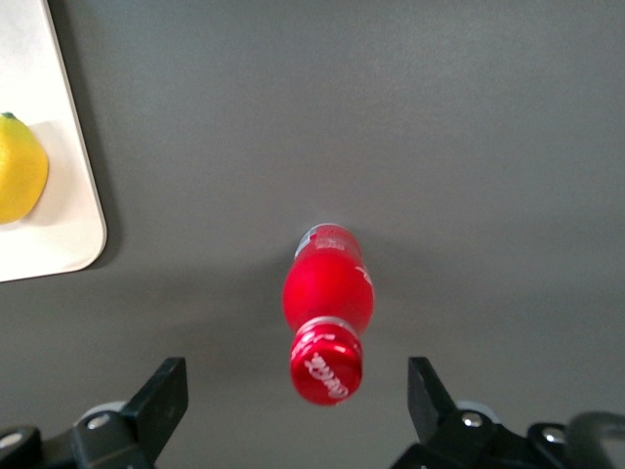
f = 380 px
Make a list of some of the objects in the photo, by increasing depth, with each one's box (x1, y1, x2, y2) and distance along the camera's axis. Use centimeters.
red bottle: [282, 224, 374, 405]; 17.5 cm
yellow lemon: [0, 112, 48, 224]; 27.6 cm
white tray: [0, 0, 105, 281]; 31.2 cm

